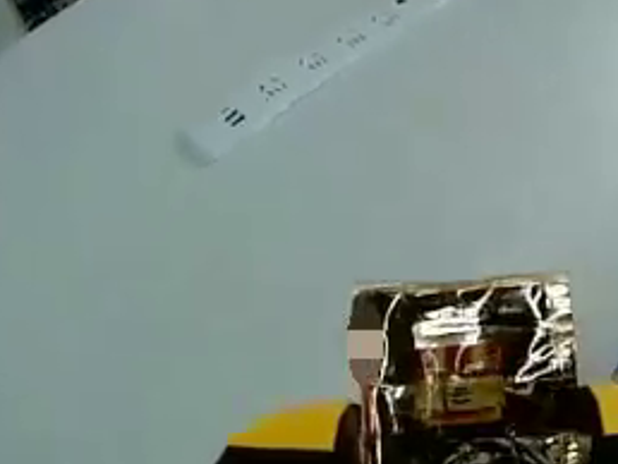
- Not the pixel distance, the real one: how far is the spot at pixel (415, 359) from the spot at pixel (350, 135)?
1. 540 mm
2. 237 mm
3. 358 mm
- 2
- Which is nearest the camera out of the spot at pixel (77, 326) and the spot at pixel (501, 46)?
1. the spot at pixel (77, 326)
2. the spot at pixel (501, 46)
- 1
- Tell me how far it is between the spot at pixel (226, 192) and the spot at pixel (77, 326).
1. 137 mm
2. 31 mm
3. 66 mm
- 1
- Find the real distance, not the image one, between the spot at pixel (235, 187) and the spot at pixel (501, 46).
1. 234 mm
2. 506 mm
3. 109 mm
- 1
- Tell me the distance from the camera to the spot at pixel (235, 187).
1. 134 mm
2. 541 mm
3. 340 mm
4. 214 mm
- 3
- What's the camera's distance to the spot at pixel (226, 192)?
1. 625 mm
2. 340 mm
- 2
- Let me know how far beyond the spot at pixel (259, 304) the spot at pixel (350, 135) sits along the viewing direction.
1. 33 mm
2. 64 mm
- 2
